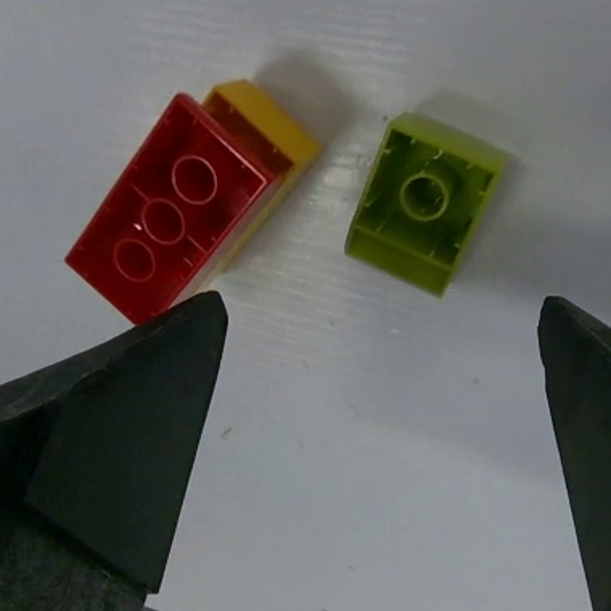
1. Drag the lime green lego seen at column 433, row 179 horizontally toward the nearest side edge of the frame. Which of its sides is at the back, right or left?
Left.
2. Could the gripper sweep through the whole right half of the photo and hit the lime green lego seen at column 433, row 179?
Yes.
